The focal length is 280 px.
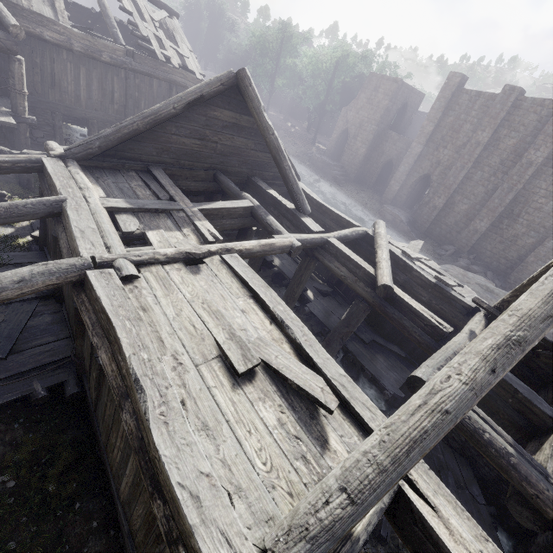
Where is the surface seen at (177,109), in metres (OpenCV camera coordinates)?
(-2.80, -4.73, 7.82)

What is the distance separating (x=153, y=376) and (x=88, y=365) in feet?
8.38

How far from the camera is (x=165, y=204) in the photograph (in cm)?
702

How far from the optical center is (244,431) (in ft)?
11.1

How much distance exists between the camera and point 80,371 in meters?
5.82

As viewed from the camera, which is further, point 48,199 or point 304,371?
point 48,199

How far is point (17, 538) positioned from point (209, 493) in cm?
419

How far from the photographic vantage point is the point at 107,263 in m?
4.62

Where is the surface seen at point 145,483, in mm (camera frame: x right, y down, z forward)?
(-1468, 2321, 3102)

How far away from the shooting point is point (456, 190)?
25703mm

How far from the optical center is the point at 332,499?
2.58 m

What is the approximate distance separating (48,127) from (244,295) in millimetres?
13864

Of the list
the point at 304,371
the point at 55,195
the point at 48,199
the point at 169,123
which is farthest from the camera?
the point at 169,123

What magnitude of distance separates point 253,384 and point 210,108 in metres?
8.38

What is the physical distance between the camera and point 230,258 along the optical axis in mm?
5961

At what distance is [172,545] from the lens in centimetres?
271

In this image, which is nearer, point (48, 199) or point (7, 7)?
point (48, 199)

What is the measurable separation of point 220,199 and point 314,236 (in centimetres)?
475

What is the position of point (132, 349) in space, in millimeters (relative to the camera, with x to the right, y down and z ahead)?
(-1880, 954, 3613)

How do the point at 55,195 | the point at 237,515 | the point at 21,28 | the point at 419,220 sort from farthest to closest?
the point at 419,220
the point at 21,28
the point at 55,195
the point at 237,515

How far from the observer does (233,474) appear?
2973 millimetres

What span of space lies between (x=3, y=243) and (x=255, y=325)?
8784mm

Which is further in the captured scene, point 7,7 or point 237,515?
point 7,7
